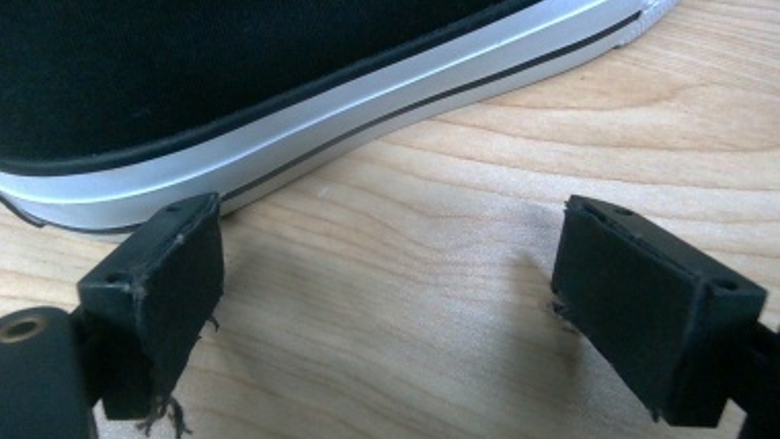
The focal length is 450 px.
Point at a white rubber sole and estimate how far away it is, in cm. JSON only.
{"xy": [590, 19], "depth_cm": 11.2}
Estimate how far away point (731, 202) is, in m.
0.113
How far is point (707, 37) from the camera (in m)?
0.139
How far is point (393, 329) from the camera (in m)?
0.099
